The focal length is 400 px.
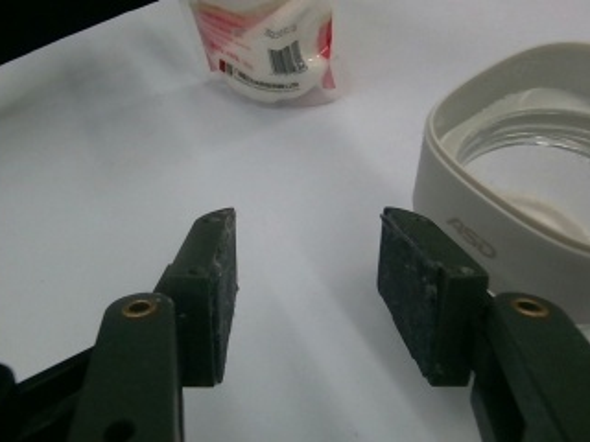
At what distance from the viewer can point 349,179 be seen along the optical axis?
9.93 inches

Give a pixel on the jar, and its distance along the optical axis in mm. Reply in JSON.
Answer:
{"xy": [522, 229], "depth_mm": 101}

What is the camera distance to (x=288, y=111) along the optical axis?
0.301 metres

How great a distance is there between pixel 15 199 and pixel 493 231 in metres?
0.323

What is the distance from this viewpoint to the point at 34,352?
0.701 ft

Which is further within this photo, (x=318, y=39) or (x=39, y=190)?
(x=39, y=190)

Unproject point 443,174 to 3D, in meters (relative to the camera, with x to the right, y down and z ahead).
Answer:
(0.042, -0.013, 0.116)

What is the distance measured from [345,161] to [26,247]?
0.222 meters

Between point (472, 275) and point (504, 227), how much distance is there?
4.0 cm

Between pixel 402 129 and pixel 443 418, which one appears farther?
pixel 402 129

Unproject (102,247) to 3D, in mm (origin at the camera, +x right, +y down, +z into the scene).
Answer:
(-124, 17, 251)

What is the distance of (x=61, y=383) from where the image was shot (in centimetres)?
6.3

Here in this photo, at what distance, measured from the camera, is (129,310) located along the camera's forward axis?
6.9 centimetres

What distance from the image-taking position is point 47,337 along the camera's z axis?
0.218 metres

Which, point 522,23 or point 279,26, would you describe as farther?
point 522,23

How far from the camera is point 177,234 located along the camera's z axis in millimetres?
247

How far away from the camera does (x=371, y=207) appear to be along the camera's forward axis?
0.237m

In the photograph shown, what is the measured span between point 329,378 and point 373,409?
0.074 ft
